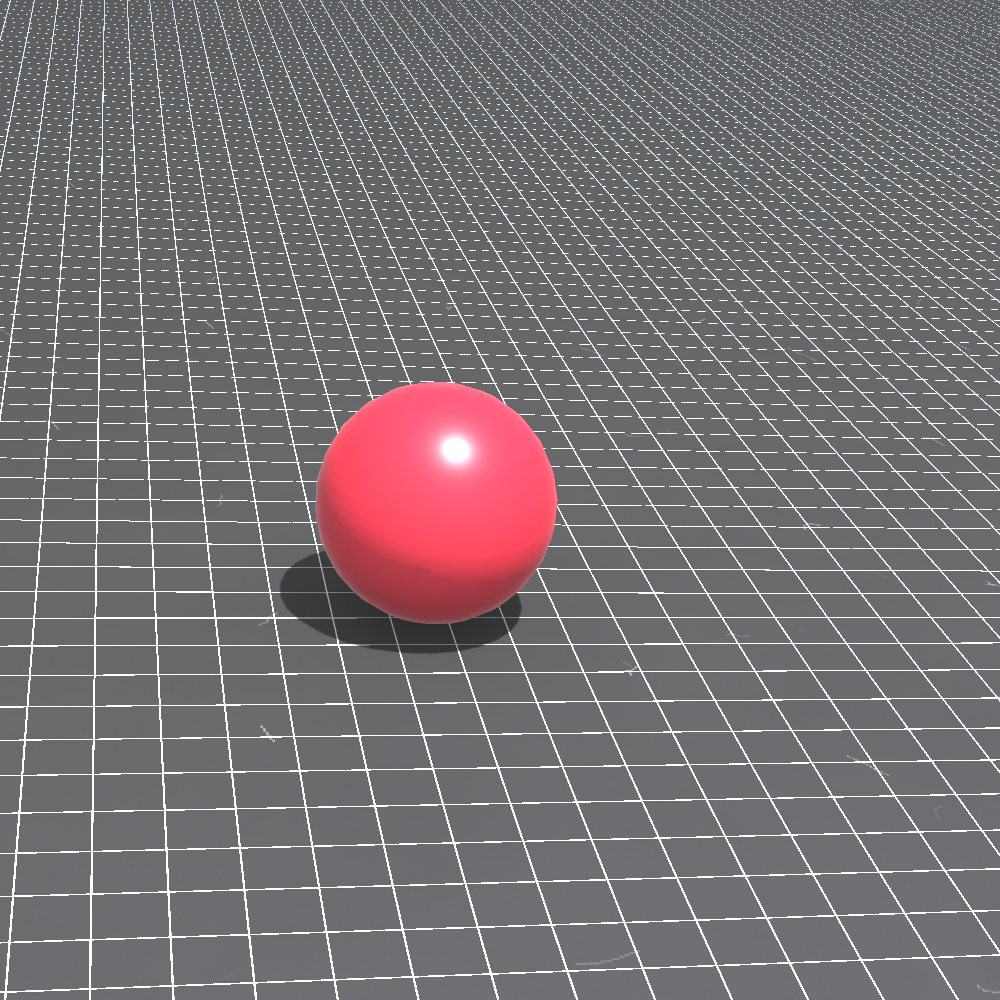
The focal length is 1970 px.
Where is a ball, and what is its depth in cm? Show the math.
Position in the image: (435, 502)
Edge pixels: (315, 503), (556, 503)
Span in pixels = 556 - 315 = 241 px
Actual span ≈ 5.5 cm
Depth = focal length × actual span / span in pixels = 1970 × 5.5 / 241 = 45.0 cm
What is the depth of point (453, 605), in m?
0.44
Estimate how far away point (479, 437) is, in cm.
43.8
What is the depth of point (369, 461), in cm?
43.7
